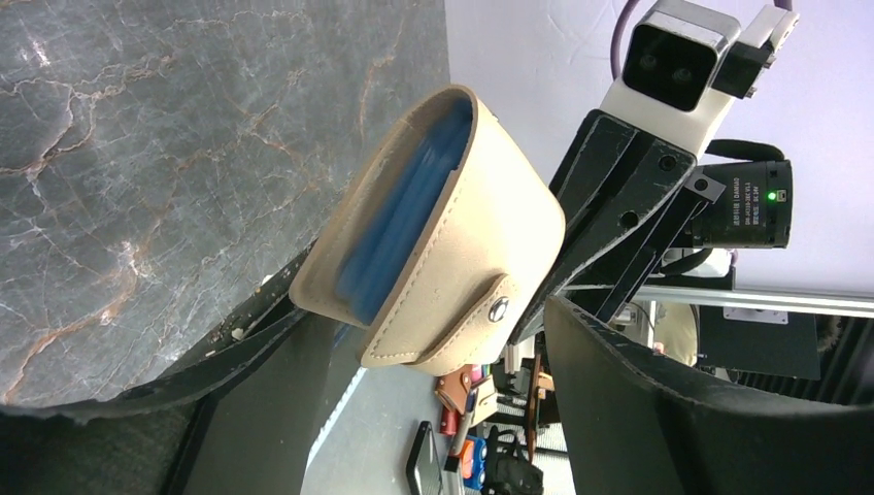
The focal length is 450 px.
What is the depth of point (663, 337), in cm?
106.4
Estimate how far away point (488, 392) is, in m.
0.879
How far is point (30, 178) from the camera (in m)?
0.166
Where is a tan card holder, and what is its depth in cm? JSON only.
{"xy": [483, 253], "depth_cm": 13.5}
